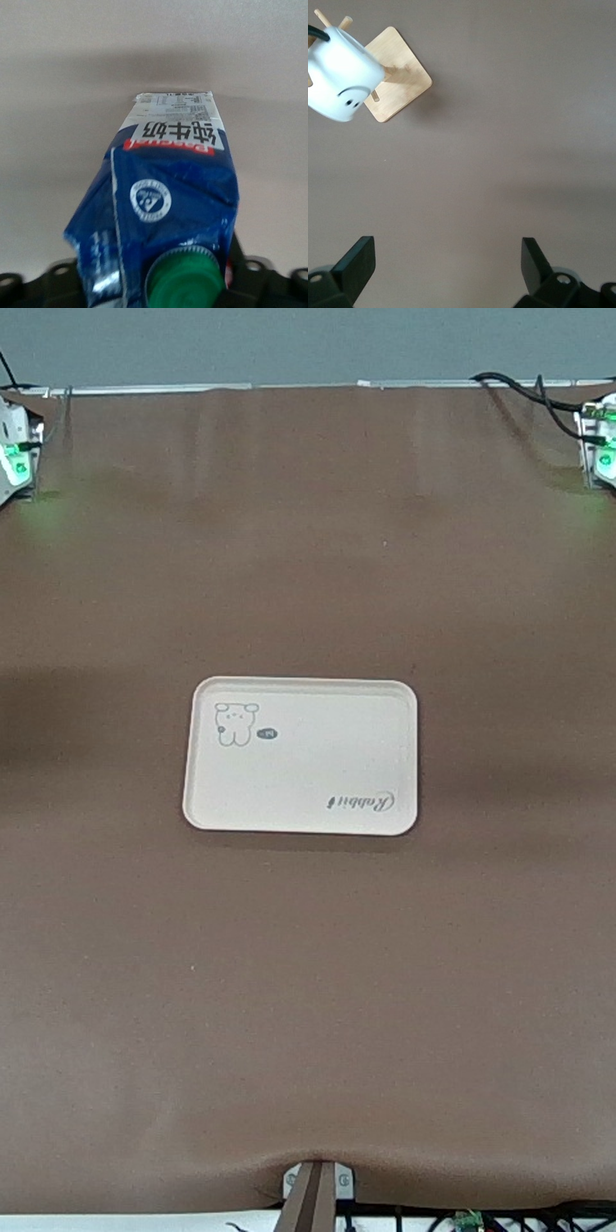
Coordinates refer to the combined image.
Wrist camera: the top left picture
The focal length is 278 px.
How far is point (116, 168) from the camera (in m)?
0.115
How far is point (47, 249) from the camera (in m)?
0.348
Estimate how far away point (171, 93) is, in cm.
26.0
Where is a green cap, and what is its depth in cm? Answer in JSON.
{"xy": [184, 279], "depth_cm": 9.3}
